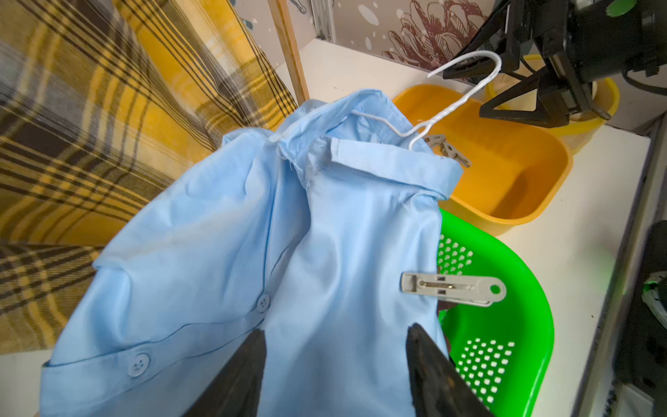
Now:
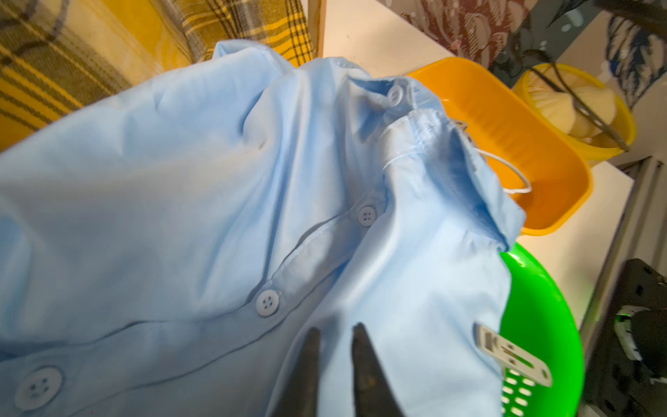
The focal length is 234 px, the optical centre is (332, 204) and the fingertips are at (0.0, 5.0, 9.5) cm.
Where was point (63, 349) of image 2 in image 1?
[148, 344]
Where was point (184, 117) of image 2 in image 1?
[205, 193]
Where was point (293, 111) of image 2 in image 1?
[276, 168]
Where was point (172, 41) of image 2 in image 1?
[197, 143]
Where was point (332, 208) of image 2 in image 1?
[302, 228]
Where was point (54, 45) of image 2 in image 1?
[132, 172]
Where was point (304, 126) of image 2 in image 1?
[279, 176]
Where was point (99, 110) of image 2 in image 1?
[156, 203]
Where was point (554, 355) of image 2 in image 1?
[526, 318]
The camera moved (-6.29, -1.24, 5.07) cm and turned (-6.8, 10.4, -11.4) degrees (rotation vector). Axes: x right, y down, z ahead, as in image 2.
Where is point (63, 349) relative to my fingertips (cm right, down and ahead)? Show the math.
In image 1: (148, 344)
Lens distortion: small
With the camera's turn undone = (148, 344) rotated by (6.8, -10.4, 11.4) degrees = (55, 284)
Parallax in y = 284 - 349 = -65 px
Pixels from centre = 284 - 204 = 80 px
Depth = (focal length × move down - pixels from centre × move ahead) / parallax = (234 × (-1.24) - 80 × 5.07) / (-65) = (-290.16 - 405.6) / (-65) = -695.76 / (-65) = 10.7 cm
Right of the camera ≈ -12.3 cm
Down from the camera ≈ 6.2 cm
From the fingertips = (right, down, depth) - fingertips = (-12.3, 6.2, 10.7) - (0.0, 5.0, 9.5) = (-12.3, 1.2, 1.2) cm
Is that point where the fingertips would close? no
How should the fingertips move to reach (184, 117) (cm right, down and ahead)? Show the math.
In image 1: (205, 193)
Lens distortion: small
With the camera's turn undone = (205, 193) rotated by (6.8, -10.4, 11.4) degrees = (149, 128)
Parallax in x = 149 - 184 = -35 px
Pixels from centre = 149 - 332 = -183 px
Depth = (focal length × move right - pixels from centre × move ahead) / parallax = (234 × (-6.29) - (-183) × 5.07) / (-35) = (-1471.86 - (-927.81)) / (-35) = -544.05 / (-35) = 15.5 cm
Right of the camera ≈ -9.7 cm
Down from the camera ≈ -5.3 cm
From the fingertips = (right, down, depth) - fingertips = (-9.7, -5.3, 15.5) - (0.0, 5.0, 9.5) = (-9.7, -10.3, 6.0) cm
Is that point where the fingertips would close? no
